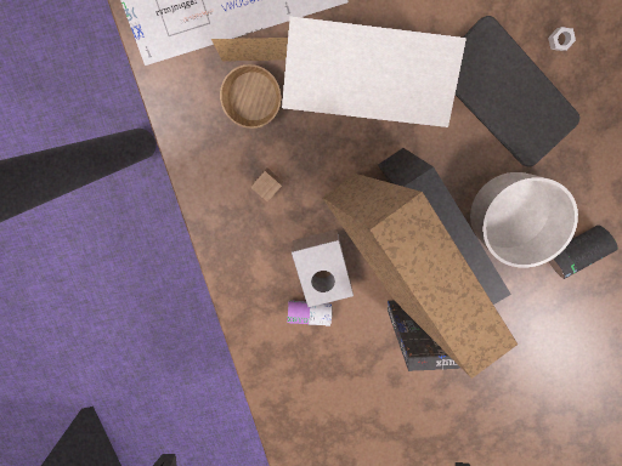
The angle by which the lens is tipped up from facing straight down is 18 degrees.
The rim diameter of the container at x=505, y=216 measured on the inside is 8.9 cm.
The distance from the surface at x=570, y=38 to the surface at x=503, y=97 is 8.0 cm.
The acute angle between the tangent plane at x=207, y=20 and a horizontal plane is 0 degrees.
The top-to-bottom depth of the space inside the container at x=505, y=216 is 4.5 cm.
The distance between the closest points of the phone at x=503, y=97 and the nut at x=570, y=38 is 2.1 cm.
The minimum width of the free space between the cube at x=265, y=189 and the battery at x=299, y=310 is 12.2 cm.
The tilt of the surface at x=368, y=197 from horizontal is 90 degrees.
